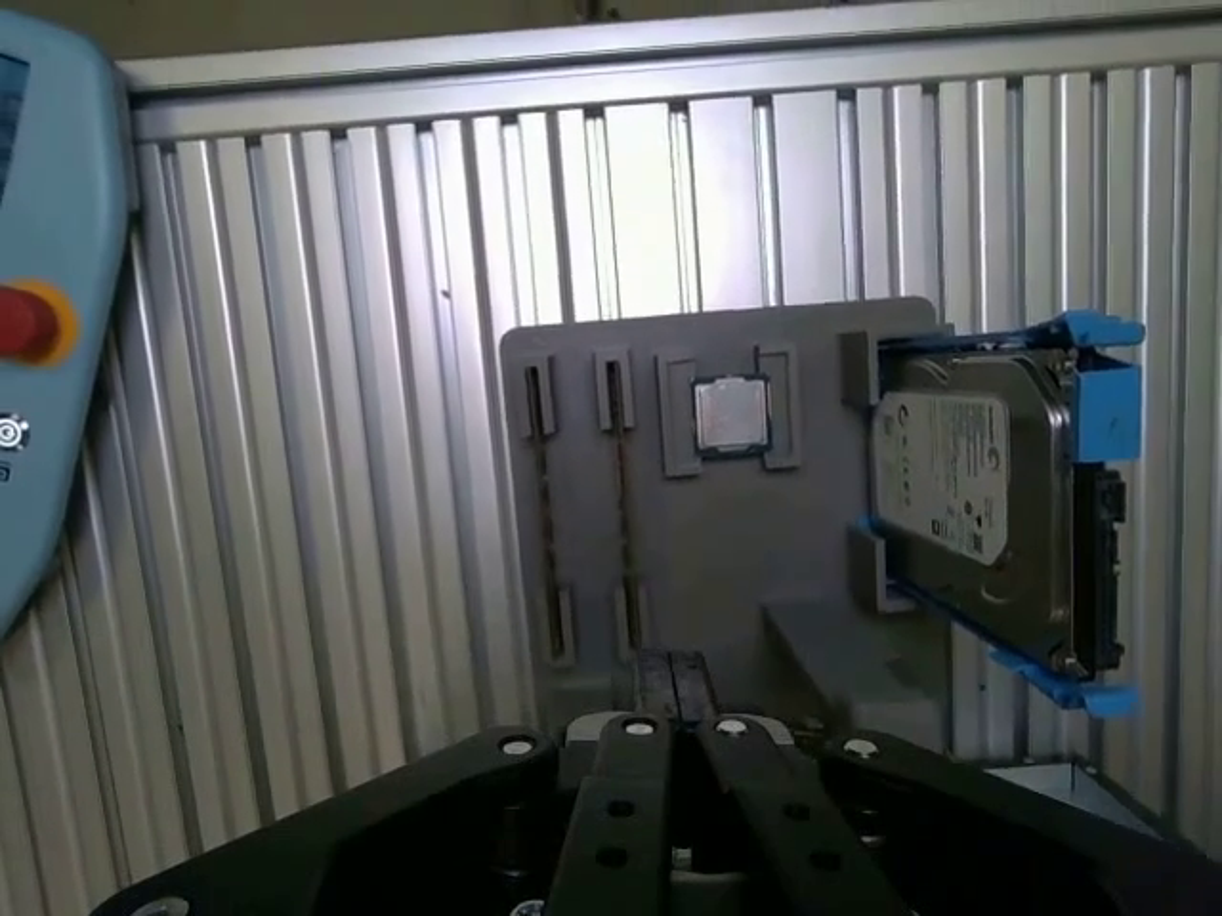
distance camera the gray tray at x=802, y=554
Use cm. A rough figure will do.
37 centimetres
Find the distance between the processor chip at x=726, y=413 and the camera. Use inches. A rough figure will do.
14 inches
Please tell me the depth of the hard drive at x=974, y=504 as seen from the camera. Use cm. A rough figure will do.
27 centimetres
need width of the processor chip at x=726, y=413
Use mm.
34 millimetres
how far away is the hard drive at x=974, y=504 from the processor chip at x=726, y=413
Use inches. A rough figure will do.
5 inches
